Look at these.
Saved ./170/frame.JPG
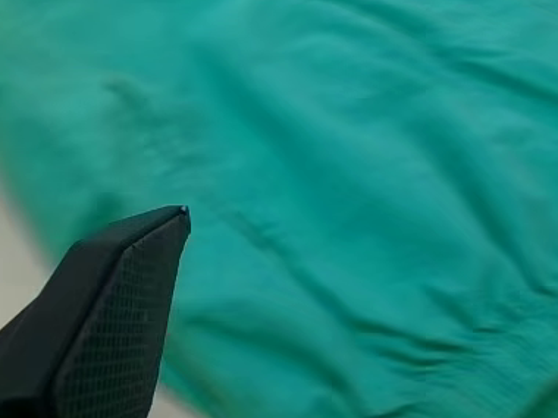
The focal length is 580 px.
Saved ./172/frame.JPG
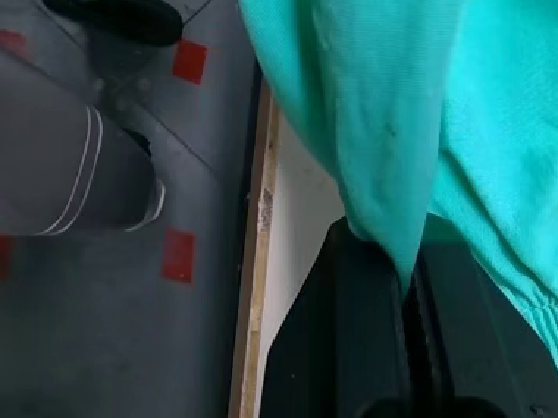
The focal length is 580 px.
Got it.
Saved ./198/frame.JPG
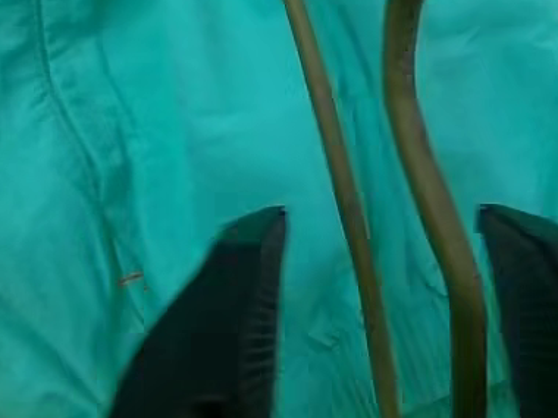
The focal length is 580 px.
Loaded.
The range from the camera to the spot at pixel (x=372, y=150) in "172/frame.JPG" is 0.069 meters.
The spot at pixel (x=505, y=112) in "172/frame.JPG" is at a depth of 0.099 meters.
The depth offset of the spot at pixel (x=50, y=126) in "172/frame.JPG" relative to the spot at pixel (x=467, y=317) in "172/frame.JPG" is 0.216 meters.
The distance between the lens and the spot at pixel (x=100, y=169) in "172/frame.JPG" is 0.337 meters.
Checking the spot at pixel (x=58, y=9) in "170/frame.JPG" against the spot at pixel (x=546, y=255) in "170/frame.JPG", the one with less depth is the spot at pixel (x=546, y=255) in "170/frame.JPG".
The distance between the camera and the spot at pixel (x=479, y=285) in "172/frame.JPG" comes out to 0.069 meters.
